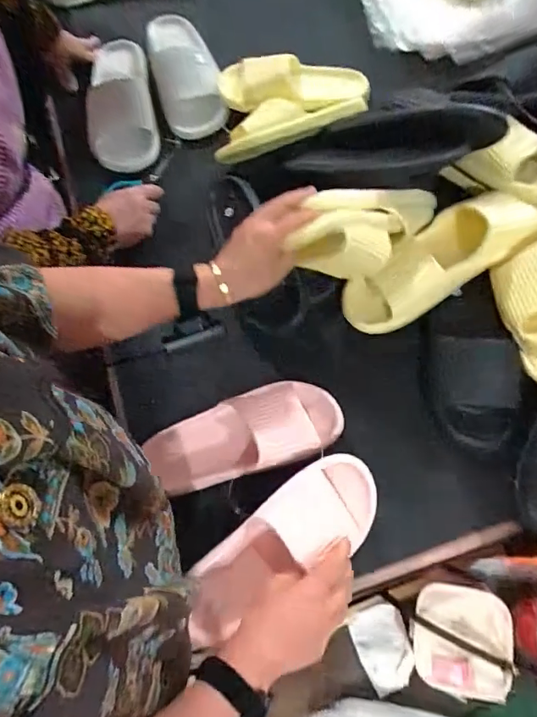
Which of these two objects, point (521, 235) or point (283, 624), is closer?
point (283, 624)

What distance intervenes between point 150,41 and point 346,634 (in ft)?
3.276

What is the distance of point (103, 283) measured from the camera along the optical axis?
0.500m

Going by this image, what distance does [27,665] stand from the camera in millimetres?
212

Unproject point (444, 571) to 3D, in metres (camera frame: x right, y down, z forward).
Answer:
(0.238, 0.288, 0.658)

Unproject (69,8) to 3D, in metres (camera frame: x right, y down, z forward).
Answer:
(-0.363, -0.637, 0.884)

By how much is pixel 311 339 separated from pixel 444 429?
0.206 meters

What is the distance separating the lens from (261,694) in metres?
0.418

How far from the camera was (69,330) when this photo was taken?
0.493 metres

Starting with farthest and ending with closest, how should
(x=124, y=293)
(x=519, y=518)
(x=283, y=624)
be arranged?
(x=519, y=518) > (x=124, y=293) > (x=283, y=624)

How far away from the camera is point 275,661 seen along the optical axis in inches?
16.98

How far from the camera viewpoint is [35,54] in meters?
0.840

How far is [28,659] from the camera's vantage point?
21.2 centimetres

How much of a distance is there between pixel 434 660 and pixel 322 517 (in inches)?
8.77

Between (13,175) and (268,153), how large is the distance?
36.1cm

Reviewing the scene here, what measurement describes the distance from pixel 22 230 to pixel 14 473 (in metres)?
0.424

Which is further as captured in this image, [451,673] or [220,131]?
[220,131]

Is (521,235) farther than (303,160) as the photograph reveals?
No

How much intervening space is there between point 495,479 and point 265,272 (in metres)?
0.371

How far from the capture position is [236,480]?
1.937 feet

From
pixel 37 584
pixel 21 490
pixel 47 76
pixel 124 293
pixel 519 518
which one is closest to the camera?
pixel 37 584

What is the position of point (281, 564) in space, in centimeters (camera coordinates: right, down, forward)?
(1.4, 21.4, 50.6)

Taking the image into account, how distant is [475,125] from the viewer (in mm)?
609
